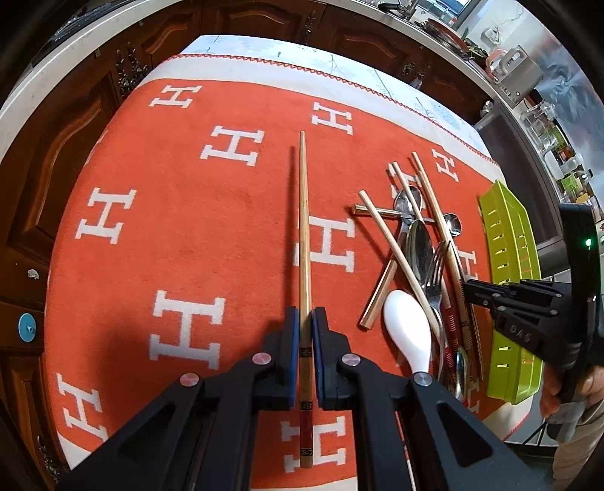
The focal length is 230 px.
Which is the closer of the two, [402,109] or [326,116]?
[326,116]

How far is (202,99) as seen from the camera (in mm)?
184

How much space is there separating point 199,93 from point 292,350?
10.07 inches

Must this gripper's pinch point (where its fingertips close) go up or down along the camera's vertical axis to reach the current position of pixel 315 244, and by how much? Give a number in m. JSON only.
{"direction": "up", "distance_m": 0.043}

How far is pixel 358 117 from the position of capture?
0.773 feet

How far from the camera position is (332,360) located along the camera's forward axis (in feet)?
0.256

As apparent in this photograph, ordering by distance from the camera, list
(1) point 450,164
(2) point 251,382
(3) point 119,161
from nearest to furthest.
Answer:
(2) point 251,382 < (3) point 119,161 < (1) point 450,164

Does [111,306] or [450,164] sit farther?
[450,164]

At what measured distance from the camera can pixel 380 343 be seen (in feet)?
0.519

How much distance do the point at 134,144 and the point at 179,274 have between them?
0.132m

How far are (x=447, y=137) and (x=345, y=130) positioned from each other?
230mm

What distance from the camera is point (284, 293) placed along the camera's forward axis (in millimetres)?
151

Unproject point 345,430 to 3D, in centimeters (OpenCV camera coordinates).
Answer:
(3.2, 12.5, 13.1)

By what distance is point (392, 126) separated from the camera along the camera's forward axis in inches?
9.88

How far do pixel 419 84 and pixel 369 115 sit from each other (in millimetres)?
655

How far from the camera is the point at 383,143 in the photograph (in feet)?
0.758

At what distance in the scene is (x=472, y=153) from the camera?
323 millimetres

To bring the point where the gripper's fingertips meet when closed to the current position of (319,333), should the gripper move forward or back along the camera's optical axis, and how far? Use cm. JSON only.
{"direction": "back", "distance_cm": 3.7}

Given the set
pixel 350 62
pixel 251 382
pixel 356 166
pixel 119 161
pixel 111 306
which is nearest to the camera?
pixel 251 382

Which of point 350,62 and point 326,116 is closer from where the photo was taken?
point 326,116

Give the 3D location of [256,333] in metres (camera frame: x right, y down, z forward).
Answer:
(-0.028, 0.048, 0.138)

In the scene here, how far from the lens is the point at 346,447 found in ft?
0.413

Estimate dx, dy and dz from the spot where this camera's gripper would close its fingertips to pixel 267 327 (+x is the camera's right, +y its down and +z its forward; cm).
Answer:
(-2.1, 1.0, 1.1)

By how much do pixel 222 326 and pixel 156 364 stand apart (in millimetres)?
52

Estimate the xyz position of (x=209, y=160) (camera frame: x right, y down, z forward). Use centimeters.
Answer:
(-7.3, -7.7, 16.5)

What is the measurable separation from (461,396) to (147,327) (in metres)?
0.257

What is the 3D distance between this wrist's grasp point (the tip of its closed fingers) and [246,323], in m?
0.035
